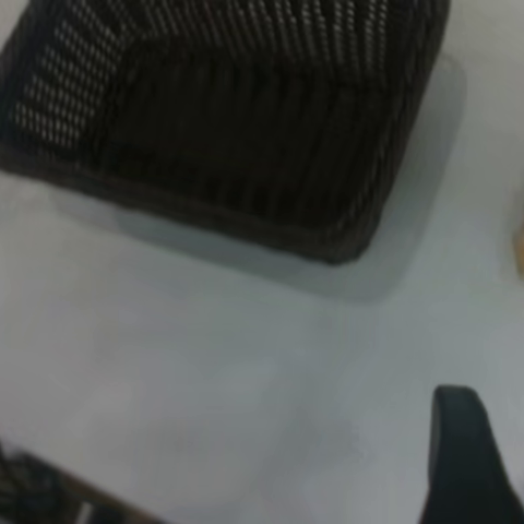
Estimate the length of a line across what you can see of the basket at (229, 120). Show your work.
Actual size: about 26.9 cm
Edges: (14, 28), (409, 137)
Apparent size = sqrt((409 - 14)^2 + (137 - 28)^2) = 410 px
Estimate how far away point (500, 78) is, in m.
0.475
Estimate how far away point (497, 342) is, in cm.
41.2
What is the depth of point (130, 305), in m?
0.496
